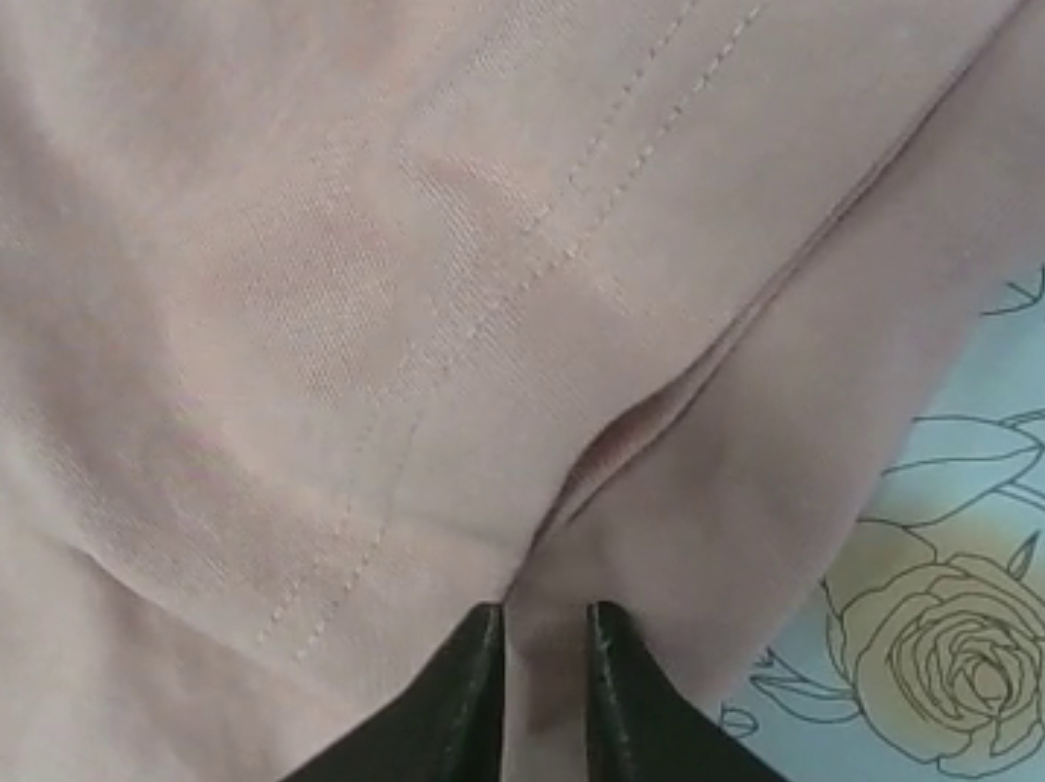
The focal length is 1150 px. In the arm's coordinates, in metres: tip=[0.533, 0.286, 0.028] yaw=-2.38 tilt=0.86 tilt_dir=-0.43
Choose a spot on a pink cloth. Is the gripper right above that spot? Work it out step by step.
Pink cloth: at (360, 202)
Spot straight below the gripper: (542, 627)
Offset right in the picture ≈ -0.024 m
Offset up in the picture ≈ 0.055 m
Picture right, in the arm's axes = (cos(yaw), sin(yaw)) = (cos(-2.38), sin(-2.38)) = (-0.724, -0.690)
Picture up, in the arm's axes = (-sin(yaw), cos(yaw)) = (0.690, -0.724)
Move = offset right × picture right + offset up × picture up = -0.024 × (-0.724, -0.690) + 0.055 × (0.690, -0.724) = (0.055, -0.023) m
Target = tip + move = (0.533, 0.286) + (0.055, -0.023) = (0.588, 0.263) m
Length of the move = √(0.055² + (-0.023)²) = 0.060 m
Lined up (within 0.02 m)? 0.060 ≥ 0.02, so no
